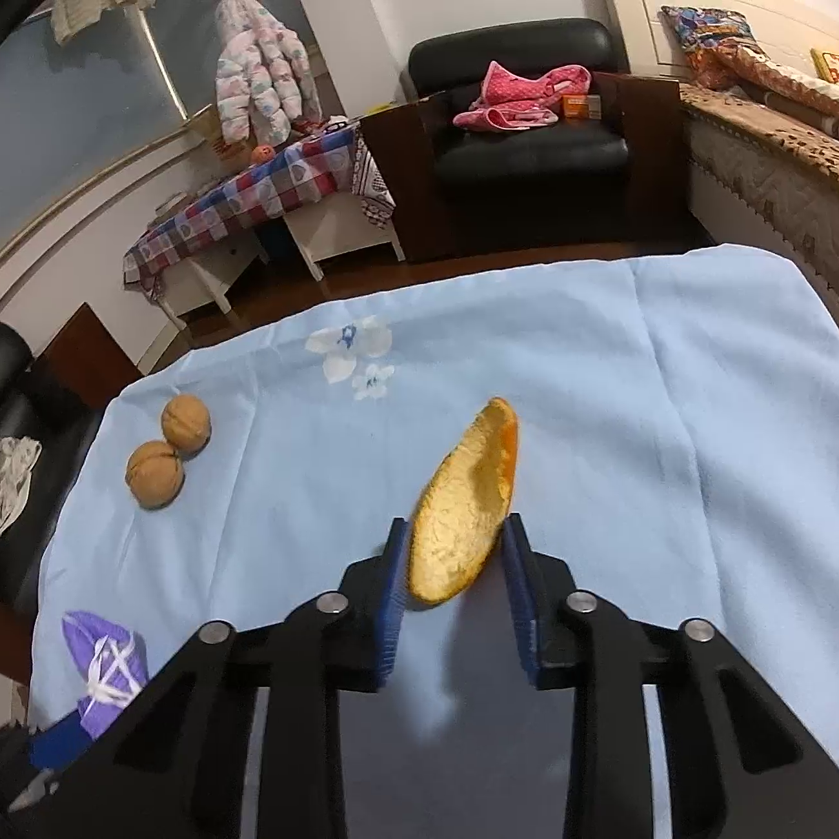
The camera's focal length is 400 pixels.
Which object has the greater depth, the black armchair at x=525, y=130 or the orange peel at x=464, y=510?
black armchair
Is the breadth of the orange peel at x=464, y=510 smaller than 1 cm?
No.
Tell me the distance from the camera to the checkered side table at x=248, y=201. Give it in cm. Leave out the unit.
108.7
